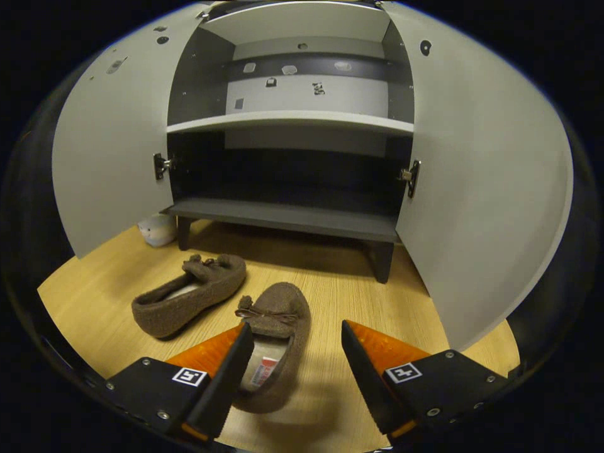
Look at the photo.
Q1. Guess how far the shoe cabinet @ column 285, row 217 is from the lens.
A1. The shoe cabinet @ column 285, row 217 sits about 35.7 cm away.

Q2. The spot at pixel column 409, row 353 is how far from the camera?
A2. It's 7.6 cm away.

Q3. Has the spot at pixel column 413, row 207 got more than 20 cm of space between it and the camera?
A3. yep

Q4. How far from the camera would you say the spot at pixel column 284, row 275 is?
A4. It's about 39.0 cm away.

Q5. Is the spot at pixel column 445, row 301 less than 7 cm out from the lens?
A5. nope

